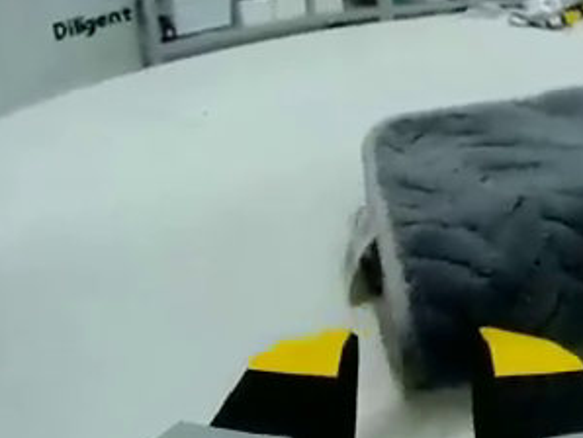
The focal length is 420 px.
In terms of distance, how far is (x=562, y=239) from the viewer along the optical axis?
0.130 metres

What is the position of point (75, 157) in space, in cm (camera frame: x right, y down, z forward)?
(-27.7, -6.2, 46.8)

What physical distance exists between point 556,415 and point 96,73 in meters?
3.056

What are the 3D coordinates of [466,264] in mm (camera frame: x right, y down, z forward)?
(60, 17, 136)

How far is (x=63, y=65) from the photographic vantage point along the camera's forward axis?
2.419 m

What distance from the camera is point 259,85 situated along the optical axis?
0.639m

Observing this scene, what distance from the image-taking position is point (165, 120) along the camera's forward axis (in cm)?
53.8

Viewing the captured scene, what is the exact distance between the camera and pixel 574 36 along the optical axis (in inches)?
31.61

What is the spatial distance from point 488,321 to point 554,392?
0.198 feet

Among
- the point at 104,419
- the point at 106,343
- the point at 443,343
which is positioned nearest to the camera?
the point at 443,343

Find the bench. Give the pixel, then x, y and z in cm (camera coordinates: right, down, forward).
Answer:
(112,251), at (-12.8, 2.6, 27.4)

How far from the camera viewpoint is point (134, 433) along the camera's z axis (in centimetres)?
15.0

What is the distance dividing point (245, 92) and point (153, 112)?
144 mm

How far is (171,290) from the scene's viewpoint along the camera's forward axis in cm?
23.0

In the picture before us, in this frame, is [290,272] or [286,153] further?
[286,153]

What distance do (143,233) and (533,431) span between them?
0.274 meters

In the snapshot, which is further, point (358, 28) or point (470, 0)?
point (470, 0)

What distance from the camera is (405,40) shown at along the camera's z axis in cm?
87.4
